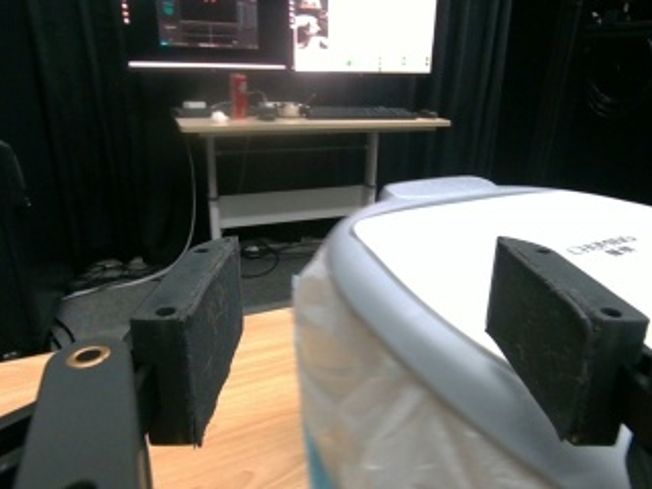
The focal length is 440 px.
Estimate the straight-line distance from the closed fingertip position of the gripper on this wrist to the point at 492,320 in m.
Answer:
0.03

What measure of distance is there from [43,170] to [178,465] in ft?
5.32

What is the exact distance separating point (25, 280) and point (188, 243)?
2.559ft

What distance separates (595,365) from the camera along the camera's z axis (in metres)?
0.07

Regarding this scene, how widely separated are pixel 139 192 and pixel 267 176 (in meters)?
0.56

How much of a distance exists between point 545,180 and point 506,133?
21.8 cm

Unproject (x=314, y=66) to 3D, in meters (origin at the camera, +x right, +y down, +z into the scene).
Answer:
(-0.047, -0.732, 1.815)

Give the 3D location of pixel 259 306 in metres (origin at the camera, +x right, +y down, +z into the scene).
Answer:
(-0.271, 0.254, 1.808)

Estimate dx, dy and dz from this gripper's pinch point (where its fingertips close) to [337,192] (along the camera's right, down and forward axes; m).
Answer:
(0.043, -0.252, 1.974)

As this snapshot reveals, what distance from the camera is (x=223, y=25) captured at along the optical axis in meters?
1.66

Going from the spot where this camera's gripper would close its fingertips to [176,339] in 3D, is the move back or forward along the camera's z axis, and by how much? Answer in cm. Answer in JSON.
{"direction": "back", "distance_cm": 4.3}

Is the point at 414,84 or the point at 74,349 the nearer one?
the point at 74,349

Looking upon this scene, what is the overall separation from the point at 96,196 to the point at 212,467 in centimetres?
184.3

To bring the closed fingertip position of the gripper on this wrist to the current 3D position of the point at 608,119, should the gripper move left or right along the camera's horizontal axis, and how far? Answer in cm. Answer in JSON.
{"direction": "right", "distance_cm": 89.9}

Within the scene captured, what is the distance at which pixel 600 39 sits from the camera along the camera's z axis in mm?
1399

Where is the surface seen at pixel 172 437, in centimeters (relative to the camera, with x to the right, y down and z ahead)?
(-2.6, 3.2, 7.4)

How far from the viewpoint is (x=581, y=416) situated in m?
0.07

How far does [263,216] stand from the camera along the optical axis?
197.3 centimetres

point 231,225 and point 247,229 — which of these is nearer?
point 231,225

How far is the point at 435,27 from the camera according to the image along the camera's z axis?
6.159 feet

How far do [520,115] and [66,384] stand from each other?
1.75 metres

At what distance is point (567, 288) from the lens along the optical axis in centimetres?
7.7

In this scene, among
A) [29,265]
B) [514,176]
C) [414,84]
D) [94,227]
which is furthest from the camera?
[414,84]

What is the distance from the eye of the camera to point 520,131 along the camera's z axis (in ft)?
5.24

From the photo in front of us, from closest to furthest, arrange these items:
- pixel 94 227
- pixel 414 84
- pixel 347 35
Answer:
pixel 347 35 < pixel 94 227 < pixel 414 84

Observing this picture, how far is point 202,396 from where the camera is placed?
0.08m

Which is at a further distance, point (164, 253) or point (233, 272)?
point (164, 253)
